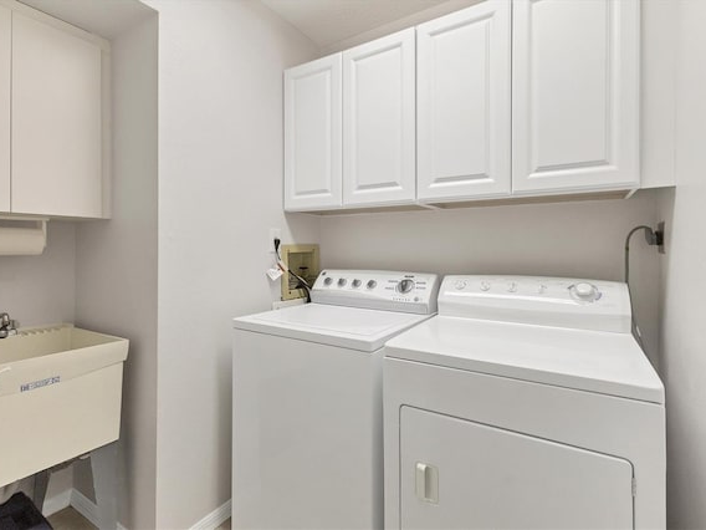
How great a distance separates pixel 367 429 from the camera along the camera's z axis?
3.90ft

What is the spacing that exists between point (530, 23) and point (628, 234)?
932 millimetres

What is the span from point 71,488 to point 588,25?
3.06m

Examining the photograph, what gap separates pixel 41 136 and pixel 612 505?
2261 mm

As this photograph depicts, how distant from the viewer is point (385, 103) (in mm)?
1693

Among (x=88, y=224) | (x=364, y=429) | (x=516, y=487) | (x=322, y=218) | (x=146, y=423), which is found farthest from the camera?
(x=322, y=218)

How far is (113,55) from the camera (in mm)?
1656

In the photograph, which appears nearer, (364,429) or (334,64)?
(364,429)

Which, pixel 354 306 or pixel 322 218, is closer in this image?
pixel 354 306

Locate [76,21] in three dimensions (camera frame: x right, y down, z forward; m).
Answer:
(-1.16, -1.02, 1.54)

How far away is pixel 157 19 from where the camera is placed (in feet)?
4.78

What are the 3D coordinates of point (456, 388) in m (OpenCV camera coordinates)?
(0.30, 0.36, 1.04)

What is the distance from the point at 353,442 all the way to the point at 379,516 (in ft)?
0.85

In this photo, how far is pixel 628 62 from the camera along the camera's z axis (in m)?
1.19

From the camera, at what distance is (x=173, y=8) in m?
1.50

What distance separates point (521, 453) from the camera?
0.94 metres

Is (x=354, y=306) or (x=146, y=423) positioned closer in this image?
(x=146, y=423)

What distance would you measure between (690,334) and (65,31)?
98.8 inches

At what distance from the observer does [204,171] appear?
1.63 meters

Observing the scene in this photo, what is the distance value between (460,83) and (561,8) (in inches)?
16.0

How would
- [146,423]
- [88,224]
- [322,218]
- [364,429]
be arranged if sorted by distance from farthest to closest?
[322,218], [88,224], [146,423], [364,429]

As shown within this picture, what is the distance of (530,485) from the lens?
93cm

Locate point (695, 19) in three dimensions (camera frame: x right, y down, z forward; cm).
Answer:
(91, -65, 94)
